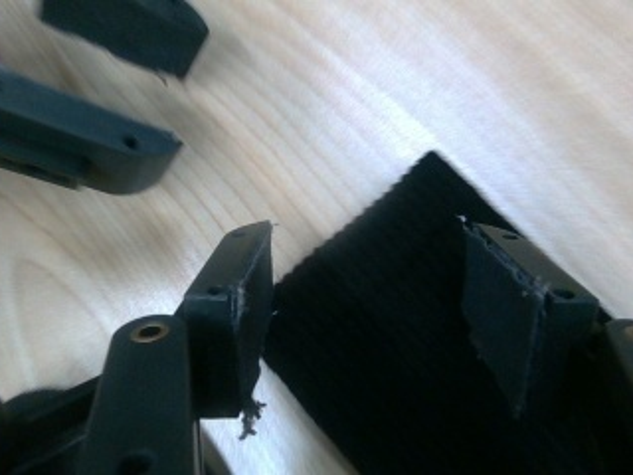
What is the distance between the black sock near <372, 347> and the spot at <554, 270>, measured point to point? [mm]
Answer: Somewhere around 41 millimetres.
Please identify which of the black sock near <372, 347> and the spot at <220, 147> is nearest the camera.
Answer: the black sock near <372, 347>
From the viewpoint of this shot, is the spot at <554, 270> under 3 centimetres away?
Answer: No.
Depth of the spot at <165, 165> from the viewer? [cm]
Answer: 10.8 centimetres, roughly.
